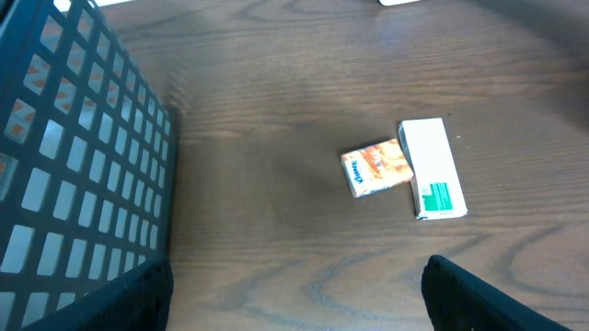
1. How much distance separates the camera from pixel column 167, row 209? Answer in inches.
Roughly 15.4 in from the viewpoint.
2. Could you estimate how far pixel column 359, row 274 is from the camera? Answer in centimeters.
Its depth is about 34.6 cm.
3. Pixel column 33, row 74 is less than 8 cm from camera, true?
No.
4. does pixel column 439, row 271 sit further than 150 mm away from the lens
No.
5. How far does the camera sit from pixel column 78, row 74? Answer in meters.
Maybe 0.231 m.
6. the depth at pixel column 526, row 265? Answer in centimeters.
32.8 cm, roughly.
